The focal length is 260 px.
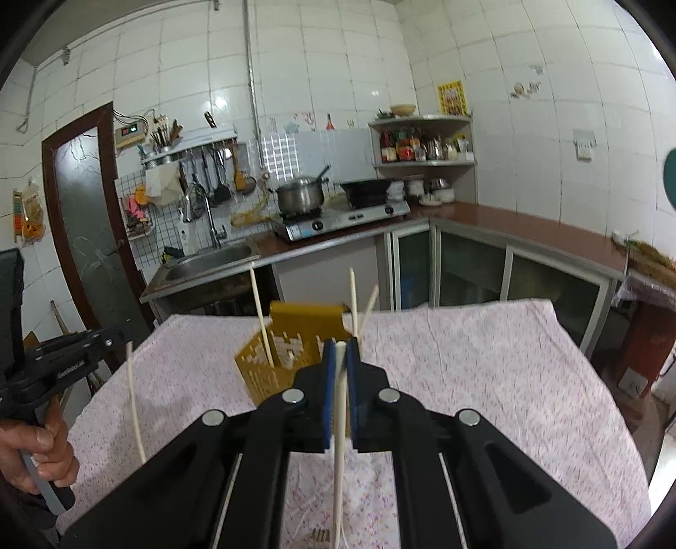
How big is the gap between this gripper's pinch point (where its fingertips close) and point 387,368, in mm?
336

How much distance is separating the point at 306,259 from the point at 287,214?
30.9 cm

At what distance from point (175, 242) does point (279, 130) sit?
94.8 cm

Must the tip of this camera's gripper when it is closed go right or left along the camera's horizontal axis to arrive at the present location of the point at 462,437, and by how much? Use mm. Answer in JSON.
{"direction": "right", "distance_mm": 33}

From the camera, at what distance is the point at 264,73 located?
1.239 metres

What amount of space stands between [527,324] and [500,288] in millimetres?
780

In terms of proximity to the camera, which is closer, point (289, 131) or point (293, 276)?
point (293, 276)

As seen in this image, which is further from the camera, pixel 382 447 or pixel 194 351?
pixel 194 351

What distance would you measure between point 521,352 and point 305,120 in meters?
1.690

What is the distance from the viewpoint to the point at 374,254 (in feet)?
4.574

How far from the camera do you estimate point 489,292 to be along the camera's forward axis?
1.204 m

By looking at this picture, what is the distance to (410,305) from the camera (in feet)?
5.174

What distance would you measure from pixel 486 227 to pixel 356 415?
1.285 meters

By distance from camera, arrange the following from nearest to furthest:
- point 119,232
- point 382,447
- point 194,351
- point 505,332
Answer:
1. point 382,447
2. point 505,332
3. point 194,351
4. point 119,232

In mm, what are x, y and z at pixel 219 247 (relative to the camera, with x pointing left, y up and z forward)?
(675, 169, 1360)

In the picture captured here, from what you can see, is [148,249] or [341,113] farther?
[341,113]

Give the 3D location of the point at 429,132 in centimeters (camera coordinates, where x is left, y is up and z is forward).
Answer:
(-68.0, 109.3, 165.9)

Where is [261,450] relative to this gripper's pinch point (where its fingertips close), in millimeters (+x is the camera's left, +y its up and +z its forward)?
(20, -7, -76)

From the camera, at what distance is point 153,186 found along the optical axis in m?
1.057

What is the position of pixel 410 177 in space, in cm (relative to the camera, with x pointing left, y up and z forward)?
(-51.0, 71.5, 172.1)

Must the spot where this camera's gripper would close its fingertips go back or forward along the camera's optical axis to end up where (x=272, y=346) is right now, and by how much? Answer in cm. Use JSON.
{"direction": "forward", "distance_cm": 24.4}

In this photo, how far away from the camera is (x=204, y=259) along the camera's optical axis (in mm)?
1217

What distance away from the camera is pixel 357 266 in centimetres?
136.4

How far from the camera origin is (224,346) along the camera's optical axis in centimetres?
52.8

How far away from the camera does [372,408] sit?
0.076 metres

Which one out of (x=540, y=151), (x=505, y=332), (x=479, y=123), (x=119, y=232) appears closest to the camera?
(x=505, y=332)

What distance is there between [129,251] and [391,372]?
164.2cm
